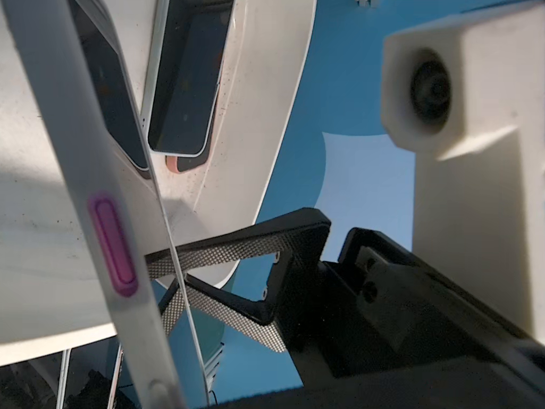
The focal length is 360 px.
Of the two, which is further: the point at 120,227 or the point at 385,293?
the point at 385,293

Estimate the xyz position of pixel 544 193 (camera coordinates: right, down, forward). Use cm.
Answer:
(6.3, -0.2, 10.5)

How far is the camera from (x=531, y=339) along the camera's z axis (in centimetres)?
10.7

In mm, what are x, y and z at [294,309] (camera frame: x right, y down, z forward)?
(8, 45, 168)

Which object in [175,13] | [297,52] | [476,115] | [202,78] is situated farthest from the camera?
[297,52]

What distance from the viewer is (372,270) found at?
0.145 meters

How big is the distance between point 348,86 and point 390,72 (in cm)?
62.2

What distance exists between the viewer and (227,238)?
0.513 ft

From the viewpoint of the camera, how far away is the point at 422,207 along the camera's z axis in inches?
5.23

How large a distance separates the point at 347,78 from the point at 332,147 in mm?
116

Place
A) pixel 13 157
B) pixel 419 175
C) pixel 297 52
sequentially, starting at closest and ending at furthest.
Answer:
pixel 419 175, pixel 13 157, pixel 297 52

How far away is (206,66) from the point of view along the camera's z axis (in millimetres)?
296

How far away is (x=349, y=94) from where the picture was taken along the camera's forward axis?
0.708 metres

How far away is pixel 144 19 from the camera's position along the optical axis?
0.771 ft

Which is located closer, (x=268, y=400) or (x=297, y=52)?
(x=268, y=400)

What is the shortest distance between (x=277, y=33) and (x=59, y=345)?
32.6 cm

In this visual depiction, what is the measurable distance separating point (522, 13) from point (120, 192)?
9.5 cm

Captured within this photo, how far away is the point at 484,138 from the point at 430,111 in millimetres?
14

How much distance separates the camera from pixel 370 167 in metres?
0.717

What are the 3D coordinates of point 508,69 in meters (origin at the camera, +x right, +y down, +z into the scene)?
(0.050, -0.028, 0.097)

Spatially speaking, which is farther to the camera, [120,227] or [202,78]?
[202,78]

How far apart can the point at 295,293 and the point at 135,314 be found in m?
0.105

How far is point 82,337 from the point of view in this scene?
0.143 meters
